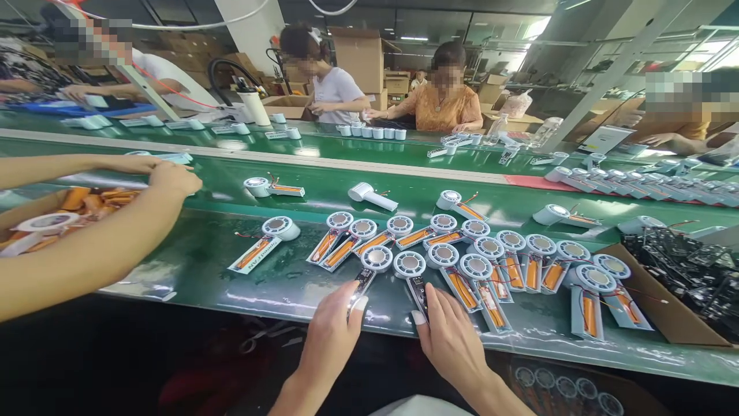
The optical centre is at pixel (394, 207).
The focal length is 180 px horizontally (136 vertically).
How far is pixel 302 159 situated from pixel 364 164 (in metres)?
0.26

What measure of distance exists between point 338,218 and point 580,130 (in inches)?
65.93

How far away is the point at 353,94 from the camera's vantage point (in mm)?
1188

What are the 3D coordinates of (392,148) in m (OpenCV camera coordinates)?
(-0.012, -0.451, 1.051)

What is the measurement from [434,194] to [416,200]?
68 mm

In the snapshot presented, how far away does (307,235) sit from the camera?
0.44 meters

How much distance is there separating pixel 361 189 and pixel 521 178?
0.62 metres

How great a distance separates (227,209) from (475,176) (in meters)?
0.80

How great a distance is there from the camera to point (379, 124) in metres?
1.61

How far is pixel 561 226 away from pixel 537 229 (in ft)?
0.21

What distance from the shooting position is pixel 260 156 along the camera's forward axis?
30.37 inches

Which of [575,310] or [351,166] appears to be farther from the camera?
[351,166]

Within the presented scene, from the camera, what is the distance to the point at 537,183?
697 millimetres

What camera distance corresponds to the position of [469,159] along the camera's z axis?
1115mm

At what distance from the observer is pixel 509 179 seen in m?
0.70

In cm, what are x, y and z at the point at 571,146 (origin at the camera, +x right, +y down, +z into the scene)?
(118.4, -53.9, 122.1)

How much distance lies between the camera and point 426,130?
47.67 inches

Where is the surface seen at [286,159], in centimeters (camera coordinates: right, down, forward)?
(-44.7, -26.6, 76.1)

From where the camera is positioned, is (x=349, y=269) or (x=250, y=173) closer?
(x=349, y=269)

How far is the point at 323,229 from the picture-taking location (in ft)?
1.51
